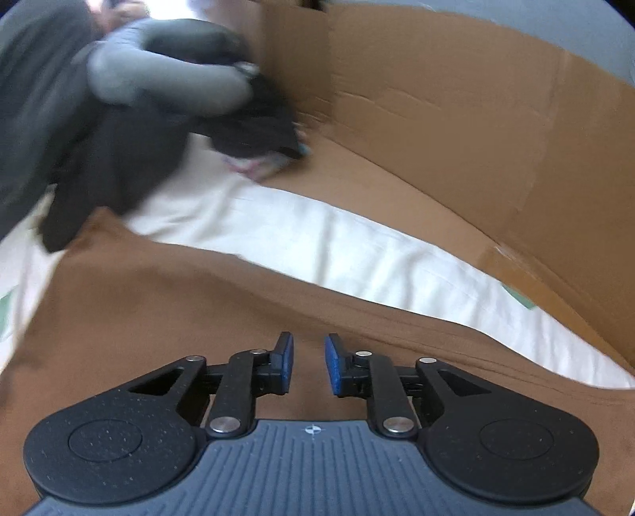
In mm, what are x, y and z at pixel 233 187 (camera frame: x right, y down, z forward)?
(-97, -95, 307)

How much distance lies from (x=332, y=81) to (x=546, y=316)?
0.373 meters

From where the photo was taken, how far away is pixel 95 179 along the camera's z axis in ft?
0.855

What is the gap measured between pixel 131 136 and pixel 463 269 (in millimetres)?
375

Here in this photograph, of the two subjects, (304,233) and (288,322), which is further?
(304,233)

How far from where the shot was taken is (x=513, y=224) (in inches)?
9.64

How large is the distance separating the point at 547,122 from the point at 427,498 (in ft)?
0.888

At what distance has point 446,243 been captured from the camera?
305mm

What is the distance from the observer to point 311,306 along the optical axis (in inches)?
7.76

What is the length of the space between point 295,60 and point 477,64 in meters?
0.274

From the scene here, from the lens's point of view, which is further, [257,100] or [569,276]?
[257,100]

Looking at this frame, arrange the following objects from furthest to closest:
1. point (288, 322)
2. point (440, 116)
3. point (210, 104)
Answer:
point (210, 104) → point (440, 116) → point (288, 322)

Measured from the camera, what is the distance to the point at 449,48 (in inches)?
7.71

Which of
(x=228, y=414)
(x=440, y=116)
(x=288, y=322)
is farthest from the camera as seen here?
(x=440, y=116)

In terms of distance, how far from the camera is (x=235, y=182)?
313mm

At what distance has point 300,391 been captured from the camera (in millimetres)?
144

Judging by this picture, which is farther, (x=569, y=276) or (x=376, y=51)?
(x=376, y=51)

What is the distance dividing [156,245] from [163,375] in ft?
0.664

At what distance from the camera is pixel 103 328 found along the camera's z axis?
0.635 feet

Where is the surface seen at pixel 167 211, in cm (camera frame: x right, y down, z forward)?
(-16.7, -6.8, 28.4)

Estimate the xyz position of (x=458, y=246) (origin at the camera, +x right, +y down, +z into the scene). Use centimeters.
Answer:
(15.3, -3.0, 29.8)

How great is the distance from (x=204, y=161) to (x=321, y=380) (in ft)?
0.968

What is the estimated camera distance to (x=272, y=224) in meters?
0.277
